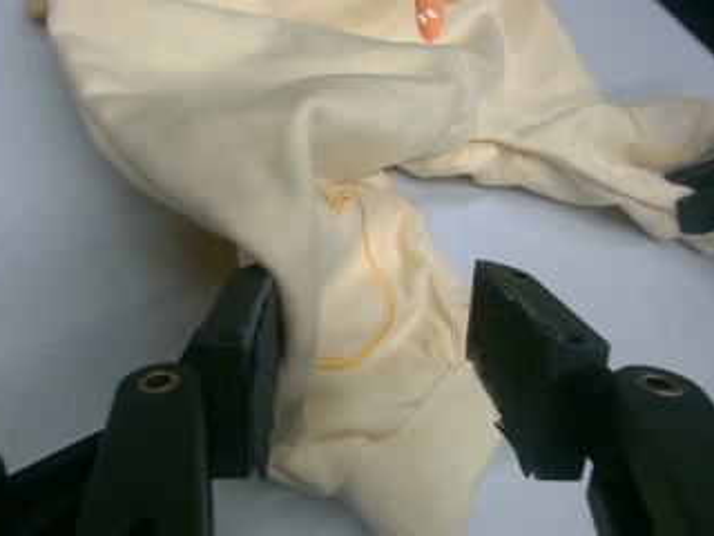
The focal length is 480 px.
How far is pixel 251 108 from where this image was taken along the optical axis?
0.382ft

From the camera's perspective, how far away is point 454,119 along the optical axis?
7.49 inches

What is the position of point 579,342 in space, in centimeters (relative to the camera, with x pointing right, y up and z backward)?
(3.3, -1.1, -7.4)

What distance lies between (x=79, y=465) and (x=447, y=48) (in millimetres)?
196

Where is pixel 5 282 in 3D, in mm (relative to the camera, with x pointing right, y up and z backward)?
(-101, -4, -132)

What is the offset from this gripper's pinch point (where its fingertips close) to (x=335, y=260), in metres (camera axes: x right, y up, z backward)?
(-0.013, 0.009, -0.058)

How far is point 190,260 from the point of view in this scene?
159 millimetres

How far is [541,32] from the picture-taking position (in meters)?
0.306

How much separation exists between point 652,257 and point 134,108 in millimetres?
264

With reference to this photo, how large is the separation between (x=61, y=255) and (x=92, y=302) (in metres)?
0.018

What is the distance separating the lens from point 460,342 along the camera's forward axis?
172 millimetres

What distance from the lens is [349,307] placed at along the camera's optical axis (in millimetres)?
168

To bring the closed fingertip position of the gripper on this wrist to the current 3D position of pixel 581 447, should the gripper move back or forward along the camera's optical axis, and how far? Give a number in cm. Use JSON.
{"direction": "back", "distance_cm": 3.7}

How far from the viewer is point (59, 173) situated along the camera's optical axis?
155 millimetres

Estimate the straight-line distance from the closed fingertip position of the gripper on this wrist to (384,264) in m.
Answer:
0.069

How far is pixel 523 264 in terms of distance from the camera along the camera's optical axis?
8.81 inches

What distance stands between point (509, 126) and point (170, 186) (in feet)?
0.569

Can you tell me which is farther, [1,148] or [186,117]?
[1,148]

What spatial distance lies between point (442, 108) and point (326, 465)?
5.04 inches

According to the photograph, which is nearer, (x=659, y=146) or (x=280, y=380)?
(x=280, y=380)

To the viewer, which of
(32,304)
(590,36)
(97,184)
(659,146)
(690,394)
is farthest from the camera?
(590,36)

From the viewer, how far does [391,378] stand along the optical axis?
157mm

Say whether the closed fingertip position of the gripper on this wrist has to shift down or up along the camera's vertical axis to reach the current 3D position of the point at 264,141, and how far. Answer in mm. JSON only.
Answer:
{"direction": "up", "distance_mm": 34}

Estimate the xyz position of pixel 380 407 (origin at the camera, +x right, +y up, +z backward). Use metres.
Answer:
(0.007, -0.042, -0.148)

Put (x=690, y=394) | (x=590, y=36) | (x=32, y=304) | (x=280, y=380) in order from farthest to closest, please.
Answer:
(x=590, y=36)
(x=32, y=304)
(x=280, y=380)
(x=690, y=394)

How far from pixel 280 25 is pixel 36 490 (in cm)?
17.6

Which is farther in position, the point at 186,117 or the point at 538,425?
the point at 186,117
